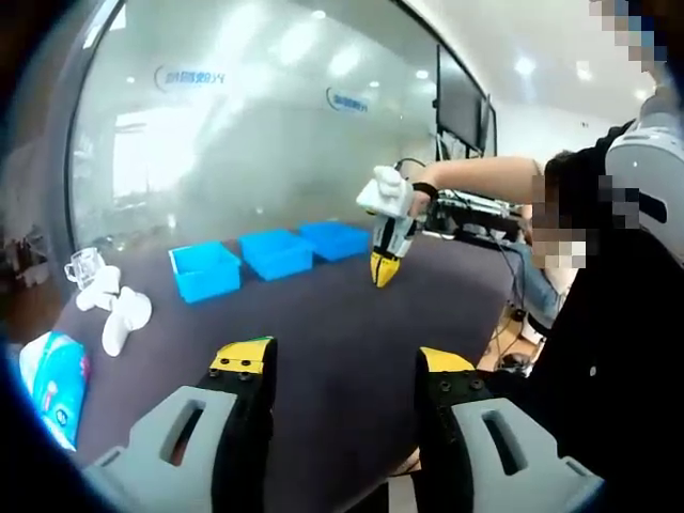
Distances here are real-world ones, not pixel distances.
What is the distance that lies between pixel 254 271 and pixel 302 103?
62.9 cm

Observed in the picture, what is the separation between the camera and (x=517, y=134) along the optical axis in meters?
2.439

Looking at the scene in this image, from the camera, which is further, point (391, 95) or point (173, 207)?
point (391, 95)

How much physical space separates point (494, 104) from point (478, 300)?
3.799m

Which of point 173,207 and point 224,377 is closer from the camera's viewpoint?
point 224,377

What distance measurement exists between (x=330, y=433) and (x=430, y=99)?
1712mm

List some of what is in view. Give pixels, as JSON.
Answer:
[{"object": "blue packet", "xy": [48, 390]}]

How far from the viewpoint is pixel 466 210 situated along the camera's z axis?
2.639 feet

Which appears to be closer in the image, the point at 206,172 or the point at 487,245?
the point at 206,172

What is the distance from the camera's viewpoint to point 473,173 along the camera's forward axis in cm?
32.1

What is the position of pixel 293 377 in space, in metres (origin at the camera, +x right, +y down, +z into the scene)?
(-0.056, 0.131, 0.197)

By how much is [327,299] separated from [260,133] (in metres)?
0.587

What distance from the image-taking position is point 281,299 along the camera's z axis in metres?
0.344

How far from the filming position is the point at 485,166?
1.005 ft

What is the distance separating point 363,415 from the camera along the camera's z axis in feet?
0.522

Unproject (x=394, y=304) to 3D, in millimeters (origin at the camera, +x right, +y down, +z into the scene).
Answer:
(73, 88, 347)

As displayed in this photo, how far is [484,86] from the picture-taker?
201.1 cm

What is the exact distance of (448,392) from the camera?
65mm
